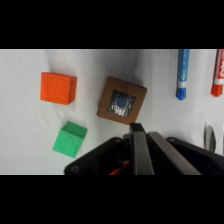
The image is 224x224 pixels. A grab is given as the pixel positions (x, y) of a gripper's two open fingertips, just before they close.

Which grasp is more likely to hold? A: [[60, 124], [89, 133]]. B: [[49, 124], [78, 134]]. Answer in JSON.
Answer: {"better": "A", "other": "finger_hits_object"}

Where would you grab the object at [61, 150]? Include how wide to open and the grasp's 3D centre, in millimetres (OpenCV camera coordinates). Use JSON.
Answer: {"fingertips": [[57, 131], [86, 143]], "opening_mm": 79, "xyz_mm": [-102, 62, 305]}

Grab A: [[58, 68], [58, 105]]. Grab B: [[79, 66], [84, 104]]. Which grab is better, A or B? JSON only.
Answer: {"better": "A", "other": "slips"}

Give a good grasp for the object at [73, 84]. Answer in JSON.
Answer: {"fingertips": [[55, 68], [63, 106]]}

